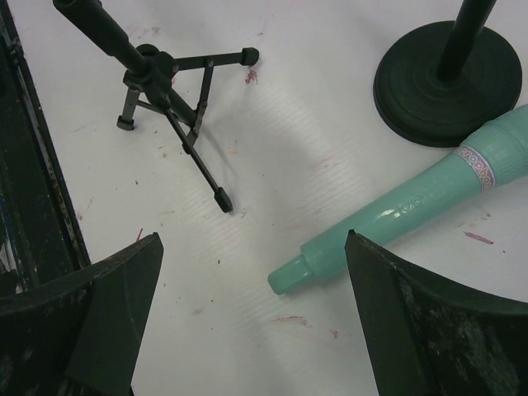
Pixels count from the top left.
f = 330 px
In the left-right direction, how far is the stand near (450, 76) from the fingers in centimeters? right by 14.9 centimeters
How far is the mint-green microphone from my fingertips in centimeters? roughly 17.5 centimeters
